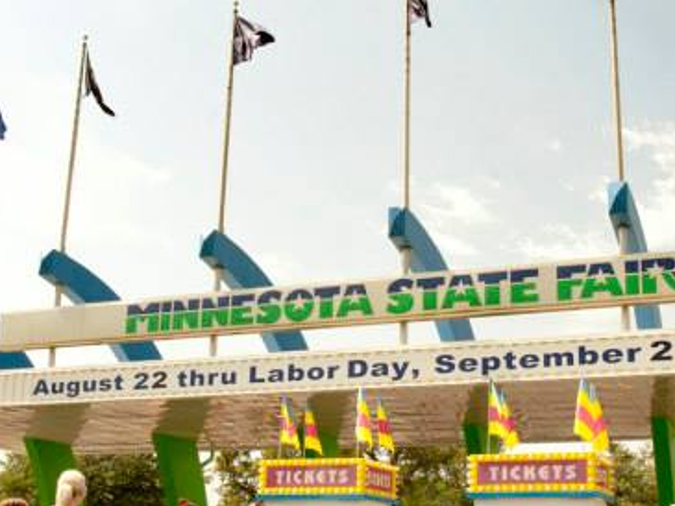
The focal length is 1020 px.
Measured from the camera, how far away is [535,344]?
20.6 meters

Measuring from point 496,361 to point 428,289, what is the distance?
3.05 meters

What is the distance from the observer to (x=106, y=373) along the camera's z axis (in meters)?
24.5

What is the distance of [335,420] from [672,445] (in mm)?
8703

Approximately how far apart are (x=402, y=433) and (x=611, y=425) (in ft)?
20.0

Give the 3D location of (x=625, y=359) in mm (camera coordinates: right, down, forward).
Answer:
(5714, 2117, 19863)

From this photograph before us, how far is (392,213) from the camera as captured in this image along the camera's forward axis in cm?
2515

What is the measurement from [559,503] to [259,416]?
11.8 meters

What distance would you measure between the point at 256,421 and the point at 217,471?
29.9 m

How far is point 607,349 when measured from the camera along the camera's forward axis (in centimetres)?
2002

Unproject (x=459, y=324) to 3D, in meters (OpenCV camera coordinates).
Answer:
(2.88, 1.70, 23.83)

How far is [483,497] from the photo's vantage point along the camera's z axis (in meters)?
17.1

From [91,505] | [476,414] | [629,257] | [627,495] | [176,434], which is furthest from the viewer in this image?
[627,495]

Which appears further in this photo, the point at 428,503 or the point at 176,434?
the point at 428,503

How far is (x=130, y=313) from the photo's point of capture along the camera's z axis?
26714mm

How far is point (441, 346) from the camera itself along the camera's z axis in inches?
846

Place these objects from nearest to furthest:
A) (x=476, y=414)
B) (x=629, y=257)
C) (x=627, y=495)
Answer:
(x=629, y=257), (x=476, y=414), (x=627, y=495)

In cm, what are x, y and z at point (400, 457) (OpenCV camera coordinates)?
(374, 1215, 5947)

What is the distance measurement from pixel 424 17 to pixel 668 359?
1305 cm

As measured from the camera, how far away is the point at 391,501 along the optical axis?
19.0m

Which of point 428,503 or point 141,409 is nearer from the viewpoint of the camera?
point 141,409

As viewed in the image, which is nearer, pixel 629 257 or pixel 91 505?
pixel 629 257

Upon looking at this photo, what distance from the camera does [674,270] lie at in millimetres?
21221
